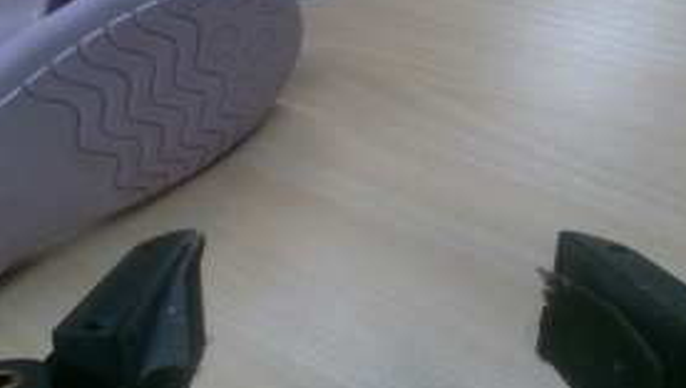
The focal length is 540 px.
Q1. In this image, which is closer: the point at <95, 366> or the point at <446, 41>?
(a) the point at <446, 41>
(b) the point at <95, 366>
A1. b

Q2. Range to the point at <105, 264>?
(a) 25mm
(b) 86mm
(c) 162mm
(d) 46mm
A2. c

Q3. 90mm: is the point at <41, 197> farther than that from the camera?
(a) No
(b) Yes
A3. b

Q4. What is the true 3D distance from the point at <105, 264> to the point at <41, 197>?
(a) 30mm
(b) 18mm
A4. a

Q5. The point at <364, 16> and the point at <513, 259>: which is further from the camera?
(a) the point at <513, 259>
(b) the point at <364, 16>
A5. b

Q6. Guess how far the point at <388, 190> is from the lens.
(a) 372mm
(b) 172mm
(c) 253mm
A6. b

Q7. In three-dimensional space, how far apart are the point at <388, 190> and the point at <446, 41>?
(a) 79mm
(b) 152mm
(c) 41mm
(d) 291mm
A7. a

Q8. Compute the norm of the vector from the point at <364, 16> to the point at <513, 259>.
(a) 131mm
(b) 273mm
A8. a

